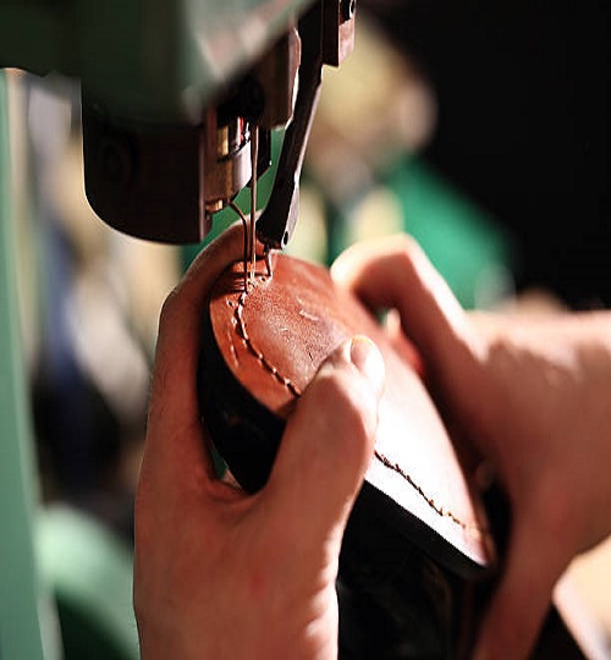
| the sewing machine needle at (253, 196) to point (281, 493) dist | 10.0 cm |
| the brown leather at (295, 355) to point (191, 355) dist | 3.3 cm |
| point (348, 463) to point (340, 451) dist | 0.4 cm |
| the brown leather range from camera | 57.7 cm |
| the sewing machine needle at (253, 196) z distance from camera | 58.3 cm |
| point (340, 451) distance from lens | 53.3 cm |
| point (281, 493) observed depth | 53.8 cm |
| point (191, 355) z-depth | 58.3 cm |
